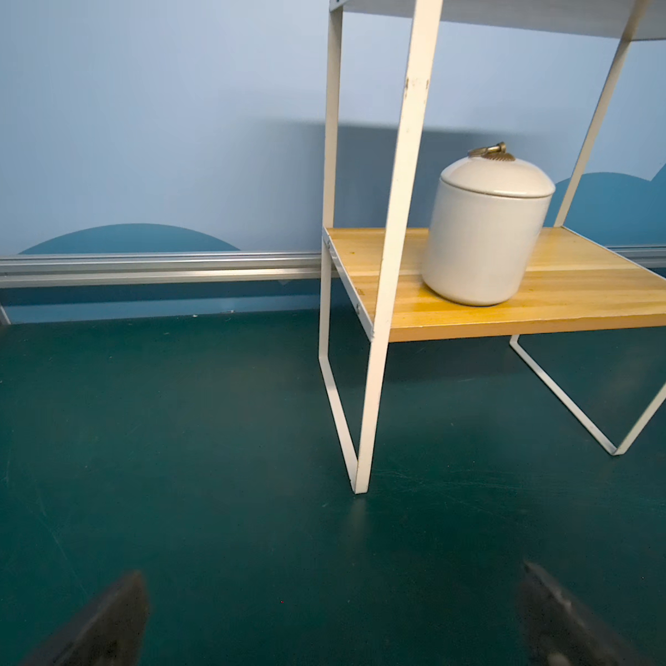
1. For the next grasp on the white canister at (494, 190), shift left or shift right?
right
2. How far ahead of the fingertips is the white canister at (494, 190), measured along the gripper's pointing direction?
roughly 18.4 centimetres
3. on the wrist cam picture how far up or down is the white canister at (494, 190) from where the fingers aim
up 7.3 centimetres
